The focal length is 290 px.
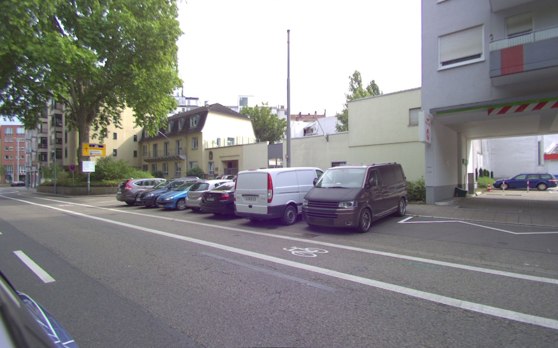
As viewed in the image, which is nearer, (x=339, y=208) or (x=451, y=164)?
(x=339, y=208)

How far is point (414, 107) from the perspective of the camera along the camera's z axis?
2173cm

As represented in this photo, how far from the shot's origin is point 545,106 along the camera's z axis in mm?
10082

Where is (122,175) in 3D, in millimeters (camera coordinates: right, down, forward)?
(-15763, 261, 30019)

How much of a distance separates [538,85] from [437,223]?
6.45 metres

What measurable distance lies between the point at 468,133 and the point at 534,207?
8.12 m

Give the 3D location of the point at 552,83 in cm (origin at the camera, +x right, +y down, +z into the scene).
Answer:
(958, -302, 1000)

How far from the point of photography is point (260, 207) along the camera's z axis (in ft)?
29.9

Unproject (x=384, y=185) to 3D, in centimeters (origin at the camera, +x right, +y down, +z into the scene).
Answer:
(345, 38, 909)

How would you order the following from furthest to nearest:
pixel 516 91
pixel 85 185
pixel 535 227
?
pixel 85 185 > pixel 516 91 > pixel 535 227

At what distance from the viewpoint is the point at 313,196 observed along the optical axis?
8425 mm

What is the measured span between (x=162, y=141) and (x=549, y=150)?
186ft

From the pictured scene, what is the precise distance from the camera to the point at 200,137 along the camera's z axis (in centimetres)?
3925

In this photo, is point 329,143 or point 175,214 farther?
point 329,143

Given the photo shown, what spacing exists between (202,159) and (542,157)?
1856 inches

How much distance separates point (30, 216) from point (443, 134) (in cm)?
1879

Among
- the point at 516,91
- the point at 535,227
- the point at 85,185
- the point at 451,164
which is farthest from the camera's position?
the point at 85,185

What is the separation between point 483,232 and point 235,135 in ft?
127

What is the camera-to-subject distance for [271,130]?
50.6 meters

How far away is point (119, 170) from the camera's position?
30.0 metres

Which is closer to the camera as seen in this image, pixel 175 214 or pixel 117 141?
pixel 175 214

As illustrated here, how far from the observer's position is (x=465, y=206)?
1128cm

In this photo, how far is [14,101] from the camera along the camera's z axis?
36.0 metres
